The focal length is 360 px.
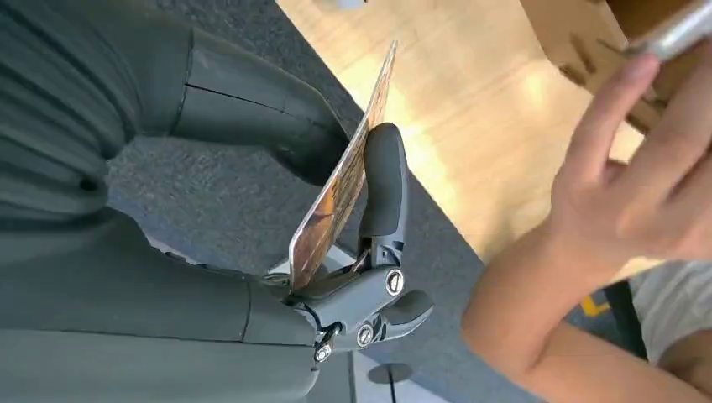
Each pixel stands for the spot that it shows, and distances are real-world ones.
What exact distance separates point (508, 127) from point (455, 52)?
0.086 meters

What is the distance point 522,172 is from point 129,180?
48.24 inches

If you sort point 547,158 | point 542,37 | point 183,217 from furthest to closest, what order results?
point 183,217 → point 547,158 → point 542,37

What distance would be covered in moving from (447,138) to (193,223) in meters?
1.233

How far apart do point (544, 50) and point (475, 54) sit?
51 millimetres

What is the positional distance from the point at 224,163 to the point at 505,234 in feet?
3.244

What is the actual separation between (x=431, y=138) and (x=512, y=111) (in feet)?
0.228

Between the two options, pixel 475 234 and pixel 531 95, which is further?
pixel 475 234

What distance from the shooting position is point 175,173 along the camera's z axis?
1.175 meters

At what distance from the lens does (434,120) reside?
0.297 metres

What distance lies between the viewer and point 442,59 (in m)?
0.265

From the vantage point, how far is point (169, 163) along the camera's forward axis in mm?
1150

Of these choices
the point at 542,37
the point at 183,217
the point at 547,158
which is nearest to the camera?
the point at 542,37

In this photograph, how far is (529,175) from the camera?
1.130 ft

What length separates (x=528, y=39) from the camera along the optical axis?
263 mm

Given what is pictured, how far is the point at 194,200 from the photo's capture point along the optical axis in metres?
1.260

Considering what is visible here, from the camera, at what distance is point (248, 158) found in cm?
117.1

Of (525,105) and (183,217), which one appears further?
(183,217)

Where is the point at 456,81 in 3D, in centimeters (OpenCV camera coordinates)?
(7.6, -9.4, 27.8)

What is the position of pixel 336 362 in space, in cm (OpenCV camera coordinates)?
(-6.8, 53.1, 121.6)

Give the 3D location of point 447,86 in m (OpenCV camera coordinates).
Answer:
(0.071, -0.091, 0.280)

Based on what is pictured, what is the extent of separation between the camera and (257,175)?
3.998 feet
